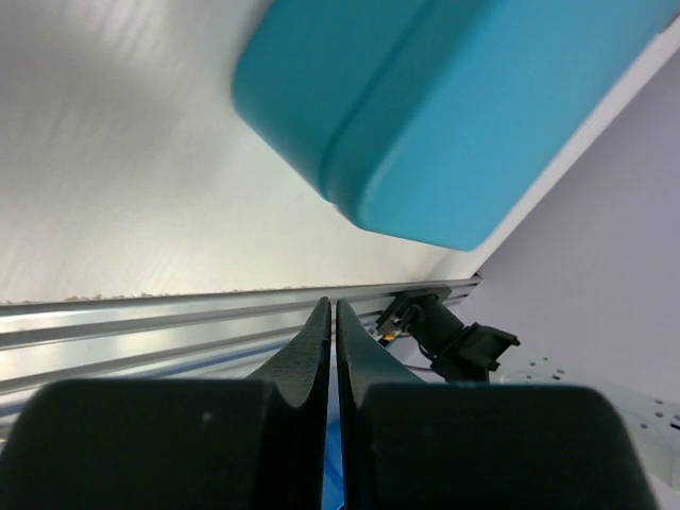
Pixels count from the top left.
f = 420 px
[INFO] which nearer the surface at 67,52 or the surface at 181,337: The surface at 67,52
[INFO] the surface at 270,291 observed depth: 0.277 m
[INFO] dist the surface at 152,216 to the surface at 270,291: 0.121 m
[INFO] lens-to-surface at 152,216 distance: 0.167 m
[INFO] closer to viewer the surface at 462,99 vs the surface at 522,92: The surface at 462,99
